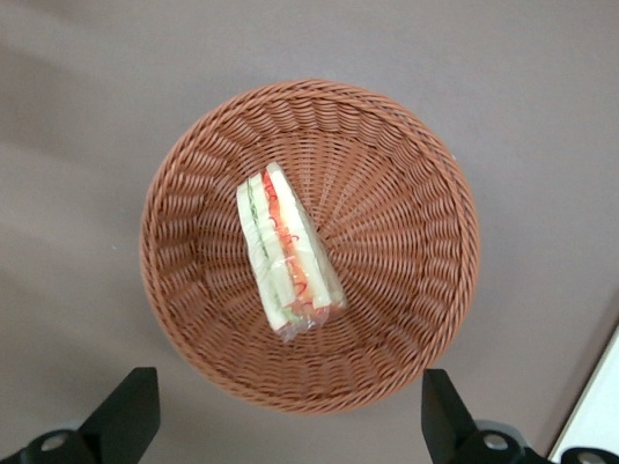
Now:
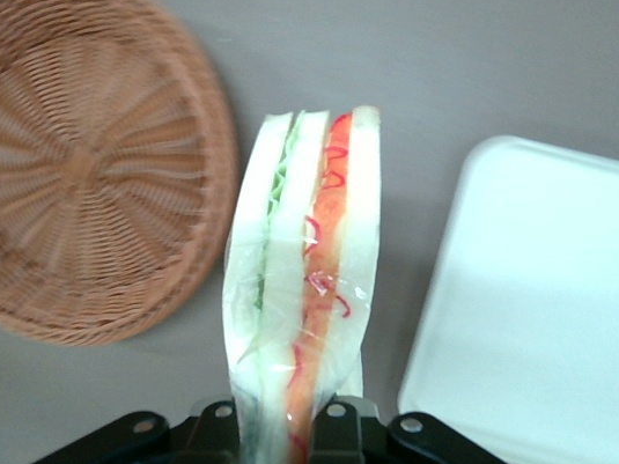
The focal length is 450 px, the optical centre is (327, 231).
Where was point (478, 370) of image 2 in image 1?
hidden
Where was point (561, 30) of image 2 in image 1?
out of view
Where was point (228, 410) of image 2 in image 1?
on the gripper
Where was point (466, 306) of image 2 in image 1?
[608, 402]
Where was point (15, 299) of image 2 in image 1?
[229, 361]
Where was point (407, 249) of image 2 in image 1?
[570, 352]
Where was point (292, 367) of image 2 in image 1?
out of view
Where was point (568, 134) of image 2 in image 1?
out of view
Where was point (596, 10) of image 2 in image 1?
out of view
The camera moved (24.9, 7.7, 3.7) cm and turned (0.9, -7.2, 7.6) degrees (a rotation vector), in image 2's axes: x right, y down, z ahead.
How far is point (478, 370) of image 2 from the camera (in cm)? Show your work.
Match in image 1: hidden, so can't triangulate
Depth by eye ≈ 38.6 cm
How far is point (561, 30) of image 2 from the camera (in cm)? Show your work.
Match in image 1: out of view, so can't triangulate
Depth by eye ≈ 34.5 cm
